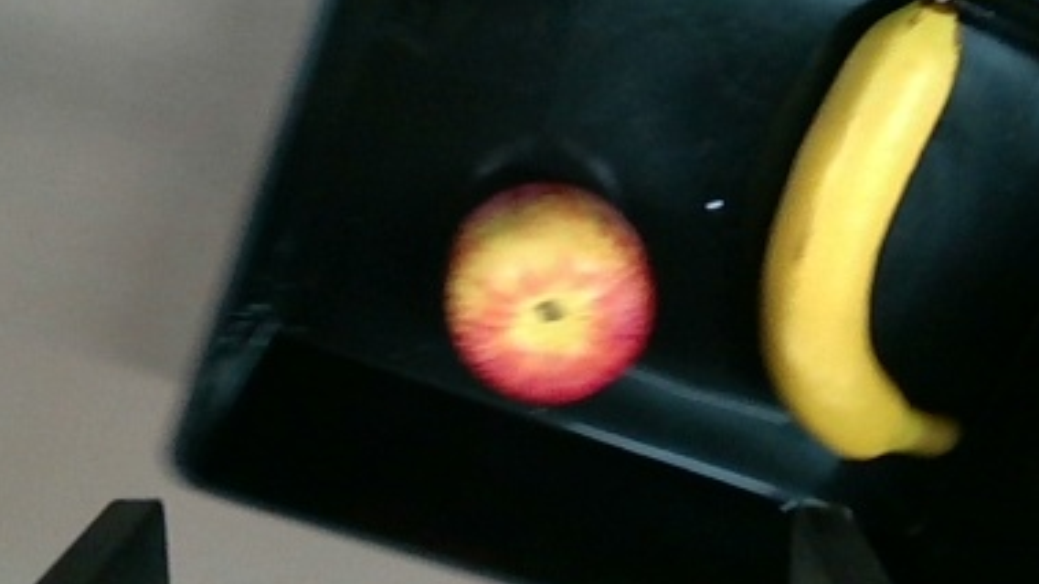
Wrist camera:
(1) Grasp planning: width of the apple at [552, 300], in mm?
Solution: roughly 72mm
